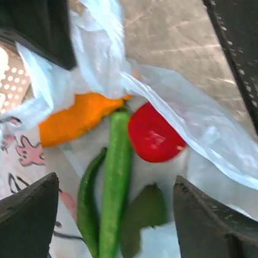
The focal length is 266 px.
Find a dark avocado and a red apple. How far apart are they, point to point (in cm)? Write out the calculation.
Dark avocado: at (146, 211), depth ~ 33.1 cm
Red apple: at (154, 135), depth ~ 29.3 cm
Difference in the image plane ~ 9.3 cm
Depth difference = 33.1 - 29.3 = 3.8 cm
Straight-line distance = sqrt(difference in the image plane**2 + depth difference**2) = sqrt(9.3**2 + 3.8**2) = 10.0 cm
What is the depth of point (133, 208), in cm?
34.7
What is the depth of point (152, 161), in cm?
30.2
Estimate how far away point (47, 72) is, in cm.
22.3
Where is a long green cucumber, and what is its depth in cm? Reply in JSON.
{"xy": [119, 147], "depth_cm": 36.1}
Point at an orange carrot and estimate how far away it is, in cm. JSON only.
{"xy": [76, 119], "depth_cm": 38.0}
